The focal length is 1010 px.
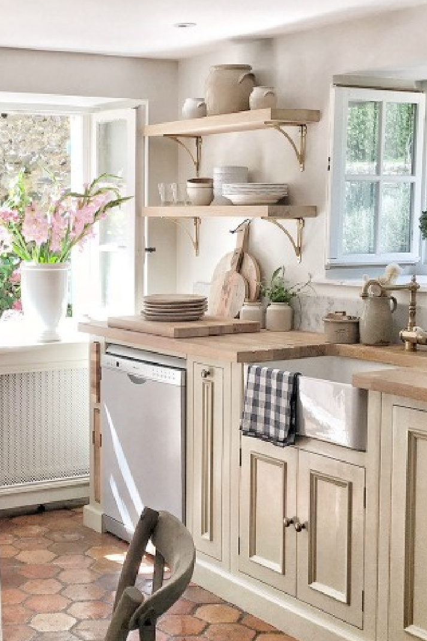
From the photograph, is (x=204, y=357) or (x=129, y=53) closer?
(x=204, y=357)

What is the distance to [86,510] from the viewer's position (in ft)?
16.8

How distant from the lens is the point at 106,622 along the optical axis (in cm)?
393

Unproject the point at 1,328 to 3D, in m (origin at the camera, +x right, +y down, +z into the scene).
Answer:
(-1.17, 0.04, 5.58)

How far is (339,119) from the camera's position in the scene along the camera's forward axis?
4.44 m

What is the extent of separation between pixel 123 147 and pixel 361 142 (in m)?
1.53

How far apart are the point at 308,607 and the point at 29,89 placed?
9.51 feet

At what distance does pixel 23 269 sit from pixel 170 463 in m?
1.52

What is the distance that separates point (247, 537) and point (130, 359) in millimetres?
1075

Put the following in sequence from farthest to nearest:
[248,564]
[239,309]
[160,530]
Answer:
1. [239,309]
2. [248,564]
3. [160,530]

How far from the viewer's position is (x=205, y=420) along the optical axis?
4.21m

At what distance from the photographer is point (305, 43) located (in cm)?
457

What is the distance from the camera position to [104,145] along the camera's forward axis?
5.67 metres

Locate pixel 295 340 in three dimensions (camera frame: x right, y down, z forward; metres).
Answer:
(0.35, 0.08, 4.34)

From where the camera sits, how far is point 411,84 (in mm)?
4543

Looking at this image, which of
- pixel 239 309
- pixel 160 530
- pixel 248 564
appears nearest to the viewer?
pixel 160 530

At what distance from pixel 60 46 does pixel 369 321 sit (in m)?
2.11

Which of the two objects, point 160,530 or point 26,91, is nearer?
point 160,530

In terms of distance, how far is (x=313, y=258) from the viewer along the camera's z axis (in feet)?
15.2

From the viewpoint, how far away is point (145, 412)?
15.0 feet

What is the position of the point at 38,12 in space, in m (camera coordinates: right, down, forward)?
(-0.72, -1.26, 4.08)

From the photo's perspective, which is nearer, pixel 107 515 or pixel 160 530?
pixel 160 530

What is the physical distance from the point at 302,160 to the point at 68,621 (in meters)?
2.22
